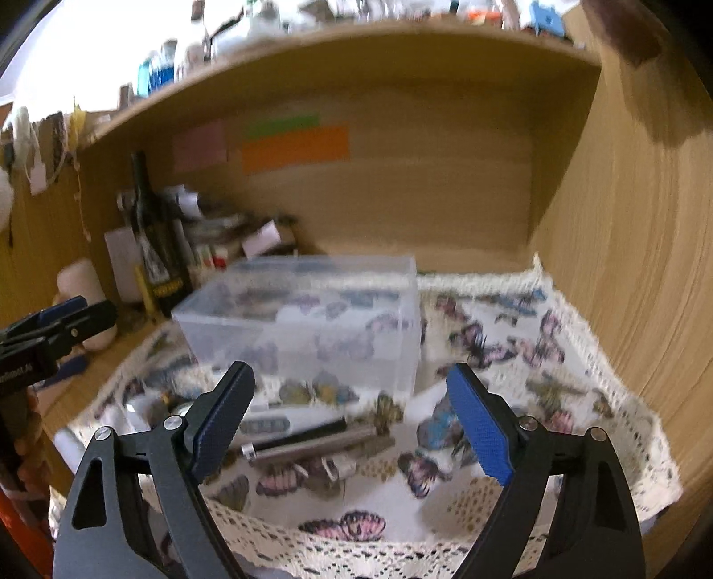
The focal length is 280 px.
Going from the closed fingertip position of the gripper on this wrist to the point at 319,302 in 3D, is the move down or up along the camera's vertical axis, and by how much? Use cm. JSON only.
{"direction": "up", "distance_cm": 2.6}

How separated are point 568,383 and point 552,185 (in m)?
0.281

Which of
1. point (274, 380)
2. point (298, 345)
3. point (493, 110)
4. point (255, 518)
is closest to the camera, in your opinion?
point (255, 518)

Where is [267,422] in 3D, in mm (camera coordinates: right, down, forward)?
(-67, 104, 201)

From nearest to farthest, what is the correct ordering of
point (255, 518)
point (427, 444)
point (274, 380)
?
1. point (255, 518)
2. point (427, 444)
3. point (274, 380)

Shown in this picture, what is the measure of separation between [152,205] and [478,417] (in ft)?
1.549

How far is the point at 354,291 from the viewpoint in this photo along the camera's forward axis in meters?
0.426

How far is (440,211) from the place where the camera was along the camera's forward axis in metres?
0.437

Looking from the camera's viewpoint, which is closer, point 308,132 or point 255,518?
point 255,518

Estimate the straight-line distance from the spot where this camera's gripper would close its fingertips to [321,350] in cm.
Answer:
11.3

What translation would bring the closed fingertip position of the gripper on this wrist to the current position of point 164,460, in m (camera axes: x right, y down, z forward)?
(-0.049, 0.006, -0.079)

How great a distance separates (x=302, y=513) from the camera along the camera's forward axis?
0.480 ft

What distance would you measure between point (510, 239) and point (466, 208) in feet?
0.338

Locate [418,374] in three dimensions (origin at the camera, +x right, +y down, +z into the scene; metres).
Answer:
(0.070, 0.080, 0.264)

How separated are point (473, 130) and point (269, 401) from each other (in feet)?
1.565

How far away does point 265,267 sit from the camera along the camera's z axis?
39.3cm

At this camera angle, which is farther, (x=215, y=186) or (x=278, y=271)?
(x=215, y=186)

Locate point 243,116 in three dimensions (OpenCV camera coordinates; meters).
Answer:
(-0.194, -0.330, 0.404)

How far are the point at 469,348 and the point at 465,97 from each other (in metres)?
0.385

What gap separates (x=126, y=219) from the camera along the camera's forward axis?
416 mm

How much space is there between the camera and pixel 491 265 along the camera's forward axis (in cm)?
45.9

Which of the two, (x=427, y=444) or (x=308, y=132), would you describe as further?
(x=308, y=132)

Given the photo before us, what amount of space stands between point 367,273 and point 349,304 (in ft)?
0.185

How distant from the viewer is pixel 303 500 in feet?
0.513

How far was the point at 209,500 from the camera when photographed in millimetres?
147

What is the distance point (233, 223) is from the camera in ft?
1.353

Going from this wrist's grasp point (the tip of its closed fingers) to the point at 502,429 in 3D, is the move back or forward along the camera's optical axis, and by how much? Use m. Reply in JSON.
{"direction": "back", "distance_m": 0.064}
